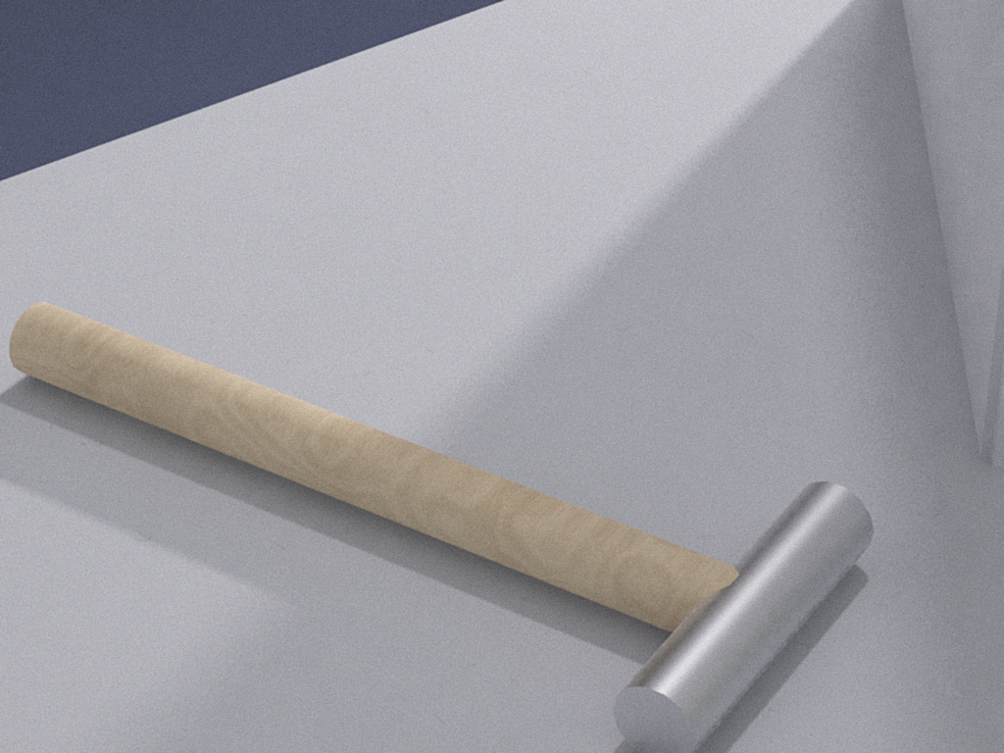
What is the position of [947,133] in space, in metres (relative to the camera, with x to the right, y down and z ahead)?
(0.159, -0.087, 1.007)

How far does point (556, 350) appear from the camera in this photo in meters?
0.96

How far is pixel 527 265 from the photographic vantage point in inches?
39.54

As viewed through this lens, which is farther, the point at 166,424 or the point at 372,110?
the point at 372,110

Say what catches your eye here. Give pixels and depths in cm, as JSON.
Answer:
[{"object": "hammer", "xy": [494, 520], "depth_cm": 85.2}]

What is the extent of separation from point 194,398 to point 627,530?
0.15m

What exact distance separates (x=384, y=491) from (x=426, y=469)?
1.5cm

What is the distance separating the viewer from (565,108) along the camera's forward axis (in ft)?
3.59

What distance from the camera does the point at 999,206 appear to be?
0.88 m

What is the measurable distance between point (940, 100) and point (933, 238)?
0.05 m

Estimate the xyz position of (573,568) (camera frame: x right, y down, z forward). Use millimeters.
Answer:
(21, 57, 840)

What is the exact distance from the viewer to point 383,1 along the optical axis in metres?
3.10

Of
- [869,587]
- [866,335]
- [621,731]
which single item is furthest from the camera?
[866,335]

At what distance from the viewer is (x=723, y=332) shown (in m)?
0.97

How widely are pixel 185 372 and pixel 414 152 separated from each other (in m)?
0.19

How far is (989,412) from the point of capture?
90.0 centimetres

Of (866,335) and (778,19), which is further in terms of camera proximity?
(778,19)

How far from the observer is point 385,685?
0.82 metres
